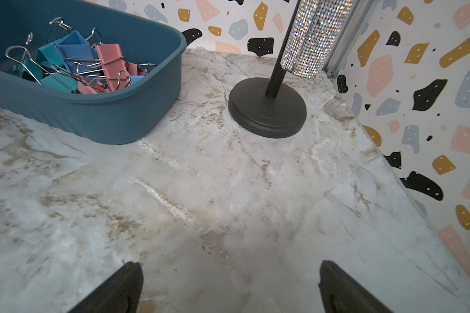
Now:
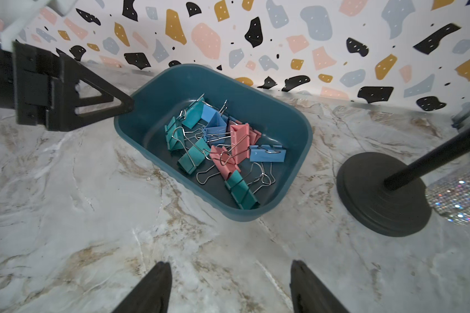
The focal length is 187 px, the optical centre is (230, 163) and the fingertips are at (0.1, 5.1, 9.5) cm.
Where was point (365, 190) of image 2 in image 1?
[249, 101]
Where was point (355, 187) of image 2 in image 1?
[241, 100]
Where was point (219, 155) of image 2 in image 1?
[88, 84]
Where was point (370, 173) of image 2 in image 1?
[253, 89]
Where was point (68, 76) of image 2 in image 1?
out of view
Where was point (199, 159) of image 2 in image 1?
[58, 86]
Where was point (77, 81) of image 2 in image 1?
out of view
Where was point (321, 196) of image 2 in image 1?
[213, 116]
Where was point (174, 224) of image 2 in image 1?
[15, 163]
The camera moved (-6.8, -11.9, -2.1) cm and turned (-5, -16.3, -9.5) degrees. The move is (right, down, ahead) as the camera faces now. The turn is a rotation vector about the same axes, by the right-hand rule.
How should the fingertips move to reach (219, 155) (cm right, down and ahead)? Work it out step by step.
Match in image 1: (88, 84)
Lens distortion: small
Without the rotation = (88, 84) rotated by (5, 16.3, 9.5) degrees = (168, 61)
Parallax in y = 61 - 155 = -94 px
Pixels from centre = 61 - 163 = -102 px
Depth = (focal length * move down - pixels from centre * move ahead) / parallax = (187 * (-11.9) - (-102) * (-2.1)) / (-94) = (-2225.3 - 214.2) / (-94) = -2439.5 / (-94) = 26.0 cm
Right of the camera = (x - centre x) * depth / focal length = (219 - 230) * 26.0 / 187 = -1.5 cm
Down from the camera = (y - centre y) * depth / focal length = (155 - 163) * 26.0 / 187 = -1.1 cm
Offset = (right, down, depth) - fingertips = (-1.5, -1.1, 26.0) - (0.1, 5.1, 9.5) = (-1.6, -6.2, 16.5) cm
Between the fingers? no
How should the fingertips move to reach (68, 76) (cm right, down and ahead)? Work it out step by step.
Match in image 1: out of view, so can't triangulate
Estimated depth: about 17.9 cm
Right of the camera: about -15.6 cm
Down from the camera: about -7.8 cm
Offset = (right, down, depth) - fingertips = (-15.6, -7.8, 17.9) - (0.1, 5.1, 9.5) = (-15.7, -12.9, 8.4) cm
Between the fingers? no
